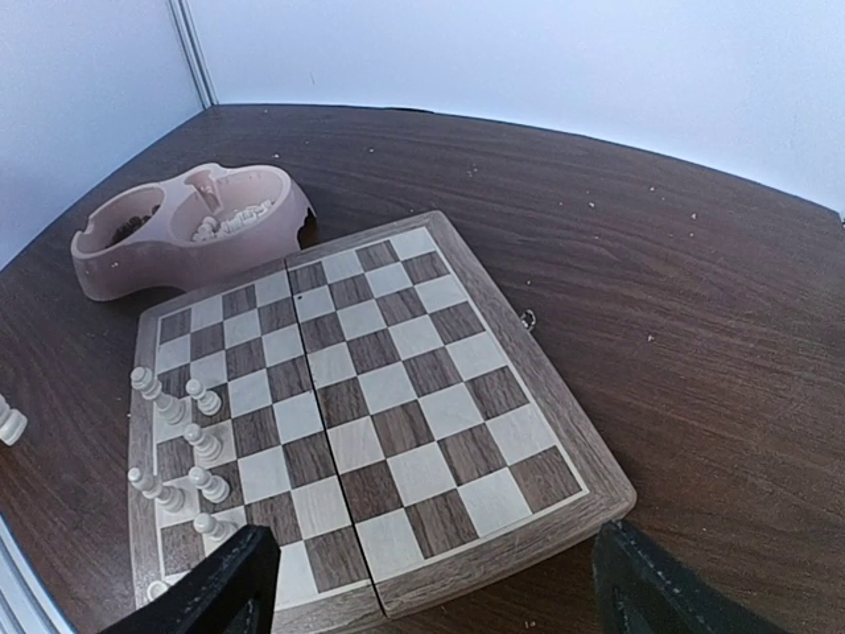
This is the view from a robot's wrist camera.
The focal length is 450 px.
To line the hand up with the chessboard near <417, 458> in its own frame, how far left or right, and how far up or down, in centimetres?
Go 0.8 cm left and 8.2 cm down.
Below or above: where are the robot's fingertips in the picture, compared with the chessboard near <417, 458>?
The robot's fingertips appear below the chessboard near <417, 458> in the picture.
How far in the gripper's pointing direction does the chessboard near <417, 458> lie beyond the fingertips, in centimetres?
Around 12.3 cm to go.
